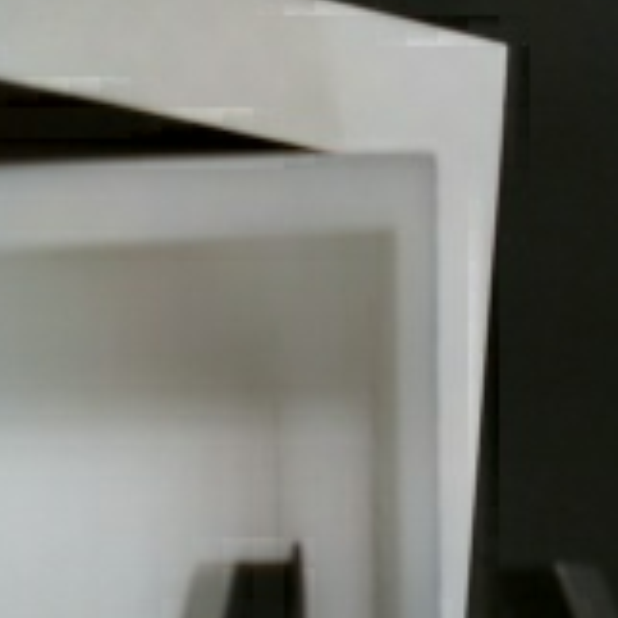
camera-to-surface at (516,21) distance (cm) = 17.5
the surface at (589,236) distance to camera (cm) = 18.0
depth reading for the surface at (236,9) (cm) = 14.4
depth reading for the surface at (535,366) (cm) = 18.3
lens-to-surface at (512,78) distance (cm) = 17.6
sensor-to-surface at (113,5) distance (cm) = 14.3
